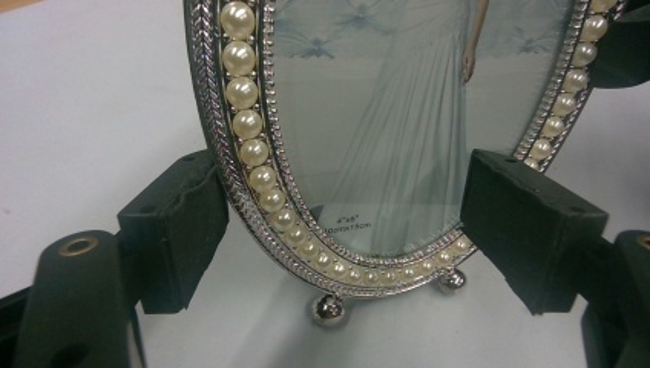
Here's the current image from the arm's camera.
Ranking pixel (x=344, y=272) and pixel (x=620, y=169) by depth, the farther comes out as pixel (x=620, y=169).
Relative to the camera, pixel (x=385, y=22) sits at a depth of 8 centimetres.
From where the picture was taken, pixel (x=459, y=140) is about 11 centimetres away.
The straight-line distance between pixel (x=367, y=78) and pixel (x=459, y=140) is 4 centimetres.
Comparing pixel (x=367, y=78) and pixel (x=215, y=342), the more distant object is pixel (x=215, y=342).
The estimated depth of pixel (x=388, y=180) from the camera is 10 centimetres.
